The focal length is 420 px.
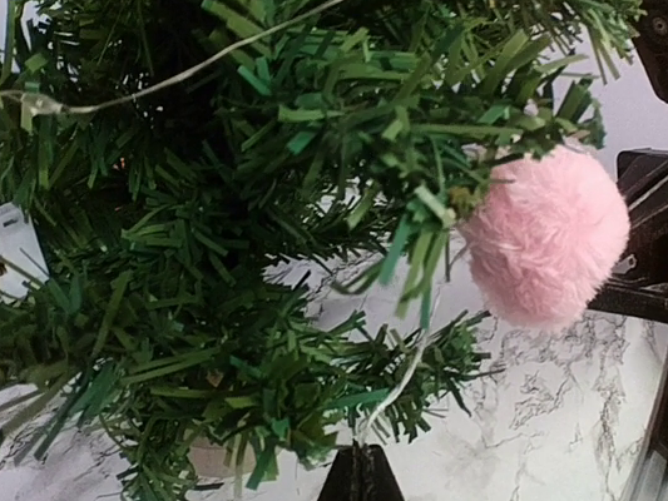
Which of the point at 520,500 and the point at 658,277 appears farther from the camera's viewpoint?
the point at 520,500

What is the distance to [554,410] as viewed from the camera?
1.035 feet

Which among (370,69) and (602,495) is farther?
(602,495)

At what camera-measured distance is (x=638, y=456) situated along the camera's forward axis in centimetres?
28.5

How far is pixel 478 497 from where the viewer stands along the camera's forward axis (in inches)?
9.70

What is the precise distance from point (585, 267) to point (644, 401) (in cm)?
38.1

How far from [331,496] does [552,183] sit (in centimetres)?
8.9

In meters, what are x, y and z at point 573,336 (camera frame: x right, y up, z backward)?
(0.252, -0.092, -0.392)

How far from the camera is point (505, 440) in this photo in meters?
0.286

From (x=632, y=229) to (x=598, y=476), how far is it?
274 millimetres

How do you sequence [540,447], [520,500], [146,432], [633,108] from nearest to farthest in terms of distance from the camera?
[146,432]
[520,500]
[540,447]
[633,108]

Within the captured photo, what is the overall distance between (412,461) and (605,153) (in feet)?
1.738

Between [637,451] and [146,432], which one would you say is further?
[637,451]

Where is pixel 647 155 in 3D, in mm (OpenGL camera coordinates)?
(132, 40, -142)

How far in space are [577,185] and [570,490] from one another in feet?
0.930

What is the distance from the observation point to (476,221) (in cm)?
10.8

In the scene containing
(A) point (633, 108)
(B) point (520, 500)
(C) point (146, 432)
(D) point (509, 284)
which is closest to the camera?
(C) point (146, 432)

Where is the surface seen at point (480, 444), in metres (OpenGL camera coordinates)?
(0.108, -0.146, -0.282)

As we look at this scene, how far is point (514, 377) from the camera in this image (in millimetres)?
337

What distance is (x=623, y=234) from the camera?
0.102 m

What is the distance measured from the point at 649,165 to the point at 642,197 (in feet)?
0.084

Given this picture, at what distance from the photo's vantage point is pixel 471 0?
83 mm

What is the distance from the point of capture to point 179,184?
0.114 m
